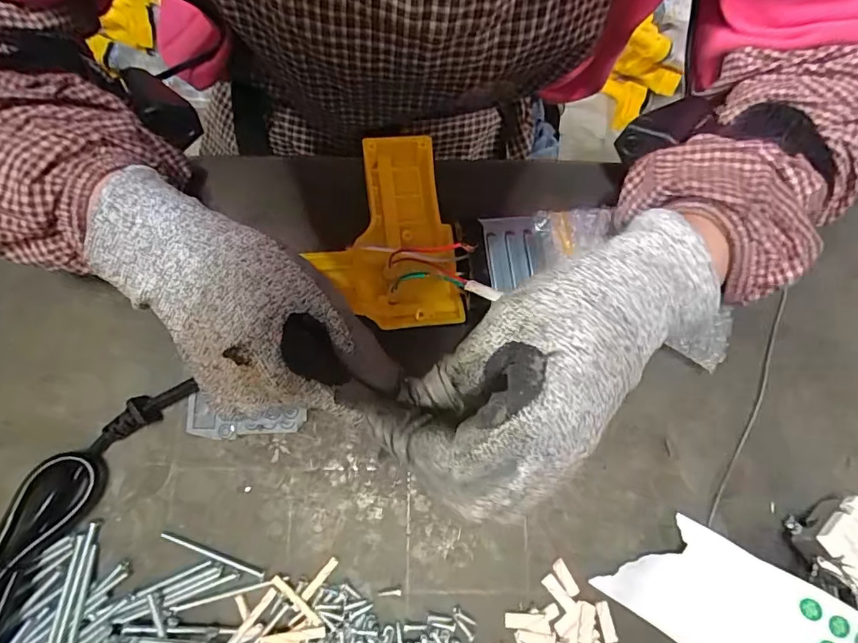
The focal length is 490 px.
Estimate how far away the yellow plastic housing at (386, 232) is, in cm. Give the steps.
Edge pixels: (386, 138), (386, 331)
Actual size ~ 11.8 cm
Size in the image = 331 - 138 = 193 px
Depth = focal length * actual size / size in the image = 490 * 11.8 / 193 = 30.0 cm
